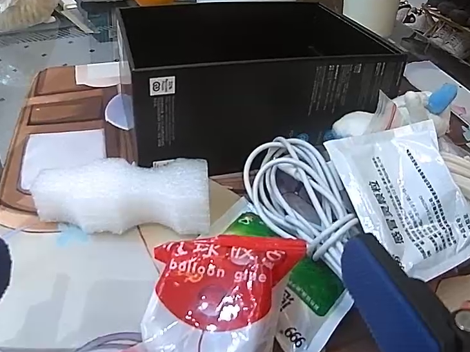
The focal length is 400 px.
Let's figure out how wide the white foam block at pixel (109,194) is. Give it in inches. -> 1.5
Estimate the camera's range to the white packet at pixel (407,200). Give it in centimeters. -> 16.9
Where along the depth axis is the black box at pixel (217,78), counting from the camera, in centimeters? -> 20.3
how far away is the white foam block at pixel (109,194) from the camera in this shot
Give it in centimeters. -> 18.9
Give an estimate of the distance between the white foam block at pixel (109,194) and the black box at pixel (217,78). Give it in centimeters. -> 8.0
